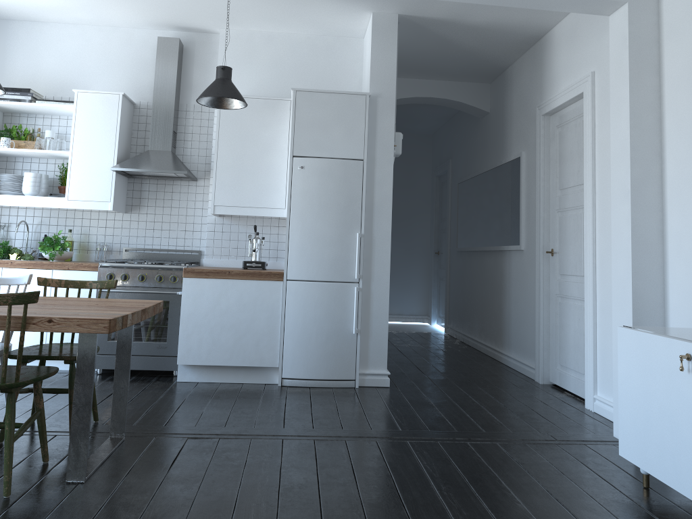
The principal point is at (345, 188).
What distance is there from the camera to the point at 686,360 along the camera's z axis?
2.42 meters

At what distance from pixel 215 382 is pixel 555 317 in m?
2.86

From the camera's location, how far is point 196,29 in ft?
18.5

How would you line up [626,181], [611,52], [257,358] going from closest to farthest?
[626,181]
[611,52]
[257,358]

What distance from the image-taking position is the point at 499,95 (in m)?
6.63

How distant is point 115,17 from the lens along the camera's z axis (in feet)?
17.8

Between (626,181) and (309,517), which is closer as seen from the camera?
(309,517)

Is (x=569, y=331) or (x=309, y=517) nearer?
(x=309, y=517)

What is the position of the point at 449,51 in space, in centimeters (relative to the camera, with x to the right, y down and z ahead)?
(104, -138, 595)

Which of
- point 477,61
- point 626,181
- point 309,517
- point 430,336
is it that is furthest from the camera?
point 430,336

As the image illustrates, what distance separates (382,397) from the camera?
4390 millimetres

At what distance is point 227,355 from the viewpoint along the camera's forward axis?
4.61 meters

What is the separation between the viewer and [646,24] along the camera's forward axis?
144 inches

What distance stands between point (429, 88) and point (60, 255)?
425cm

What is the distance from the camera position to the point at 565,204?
4.98 m

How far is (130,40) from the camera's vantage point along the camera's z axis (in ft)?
18.6

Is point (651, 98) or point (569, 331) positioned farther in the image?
point (569, 331)

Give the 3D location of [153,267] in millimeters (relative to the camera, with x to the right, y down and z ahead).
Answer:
(-1550, 635, 4798)

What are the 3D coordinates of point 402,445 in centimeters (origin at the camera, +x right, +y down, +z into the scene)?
(31, 141, 327)

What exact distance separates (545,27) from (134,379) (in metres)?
4.54

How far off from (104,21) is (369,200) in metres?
3.02

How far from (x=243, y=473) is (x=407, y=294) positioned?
7050mm

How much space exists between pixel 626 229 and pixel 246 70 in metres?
3.56
